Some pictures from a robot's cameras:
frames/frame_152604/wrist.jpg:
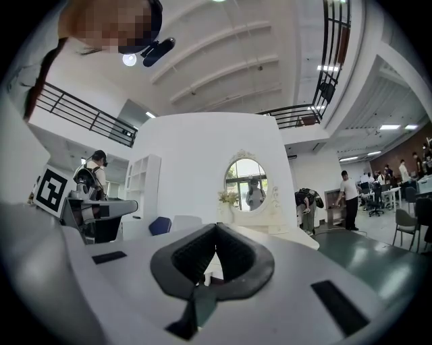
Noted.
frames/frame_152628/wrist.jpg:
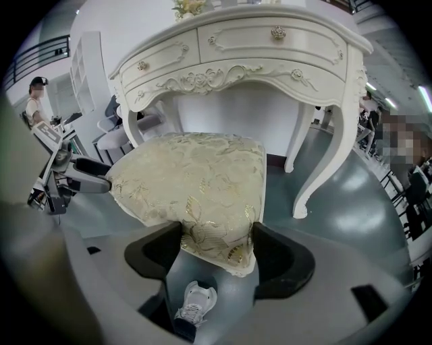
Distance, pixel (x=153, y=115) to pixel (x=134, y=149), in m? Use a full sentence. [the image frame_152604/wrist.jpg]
The estimated distance from pixel (x=134, y=149) to pixel (x=153, y=115) is 2.28 meters.
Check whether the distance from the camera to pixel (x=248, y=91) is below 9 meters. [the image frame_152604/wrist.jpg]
Yes.
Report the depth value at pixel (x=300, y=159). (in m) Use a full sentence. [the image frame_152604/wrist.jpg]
The distance from the camera to pixel (x=300, y=159) is 2.83 meters.
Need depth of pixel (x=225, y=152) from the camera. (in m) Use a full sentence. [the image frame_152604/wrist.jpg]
Measured from the camera, pixel (x=225, y=152) is 1.18 meters away.
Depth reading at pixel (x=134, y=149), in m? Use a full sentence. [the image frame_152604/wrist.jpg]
Along the camera's viewing axis, pixel (x=134, y=149) is 2.65 meters out.
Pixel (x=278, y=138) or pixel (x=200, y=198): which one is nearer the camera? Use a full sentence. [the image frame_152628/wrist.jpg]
The nearer to the camera, of pixel (x=278, y=138) and pixel (x=200, y=198), is pixel (x=200, y=198).
